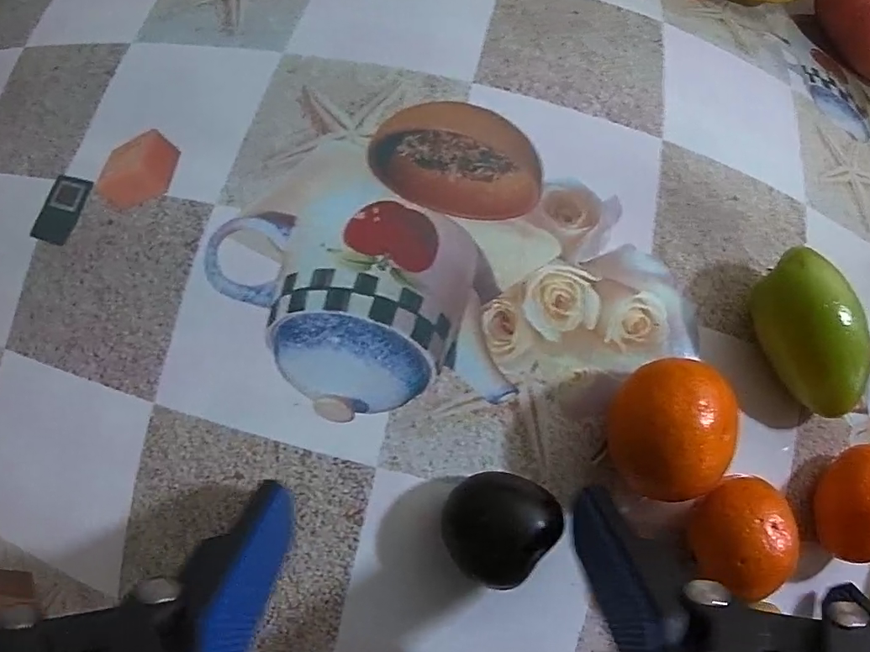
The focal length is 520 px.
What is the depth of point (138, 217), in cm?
13.9
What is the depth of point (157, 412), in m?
0.130
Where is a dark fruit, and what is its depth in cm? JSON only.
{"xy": [501, 542], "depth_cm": 11.0}
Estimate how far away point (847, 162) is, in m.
0.158
